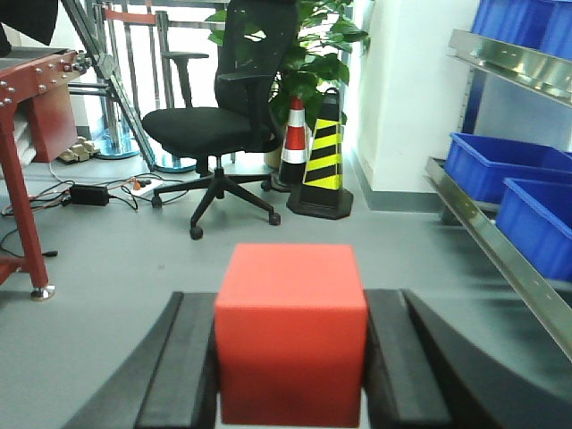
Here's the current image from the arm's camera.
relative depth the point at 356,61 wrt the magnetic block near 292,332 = 2.6 m.
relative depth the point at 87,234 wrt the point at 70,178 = -0.5 m.
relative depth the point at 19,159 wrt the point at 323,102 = -0.6 m.
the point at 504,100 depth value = 2.0 m.
